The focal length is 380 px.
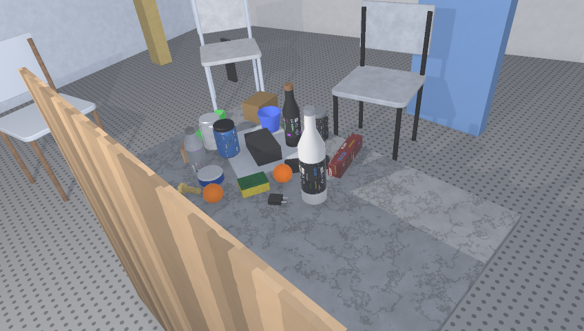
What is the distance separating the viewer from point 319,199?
1116 millimetres

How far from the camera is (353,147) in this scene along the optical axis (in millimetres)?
1262

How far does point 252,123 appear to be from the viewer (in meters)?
1.545

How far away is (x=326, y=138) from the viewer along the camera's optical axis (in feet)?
4.551

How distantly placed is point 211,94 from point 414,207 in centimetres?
210.3

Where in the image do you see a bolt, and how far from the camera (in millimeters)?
[188, 189], 1197 millimeters

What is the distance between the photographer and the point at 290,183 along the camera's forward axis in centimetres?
121.3

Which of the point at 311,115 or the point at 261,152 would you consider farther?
the point at 261,152

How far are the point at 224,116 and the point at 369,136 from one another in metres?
1.298

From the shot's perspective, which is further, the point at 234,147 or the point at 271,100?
the point at 271,100

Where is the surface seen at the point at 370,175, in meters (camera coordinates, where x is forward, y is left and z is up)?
(1.213, -0.249, -0.032)

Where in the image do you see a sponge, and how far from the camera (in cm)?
(253,184), 116.4 cm

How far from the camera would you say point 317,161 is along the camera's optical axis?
1.035 meters

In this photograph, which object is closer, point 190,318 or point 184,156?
point 190,318

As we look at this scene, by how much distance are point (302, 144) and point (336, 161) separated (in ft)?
0.734

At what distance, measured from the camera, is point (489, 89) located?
2.290 m

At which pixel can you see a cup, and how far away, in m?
[270,121], 1.429 m

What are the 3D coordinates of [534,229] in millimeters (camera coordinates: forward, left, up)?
(1832, -1166, -307)

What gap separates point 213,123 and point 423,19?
1.410 m

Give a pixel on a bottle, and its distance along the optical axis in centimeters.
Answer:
[291, 117], 130.6 centimeters

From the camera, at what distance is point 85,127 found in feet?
2.497
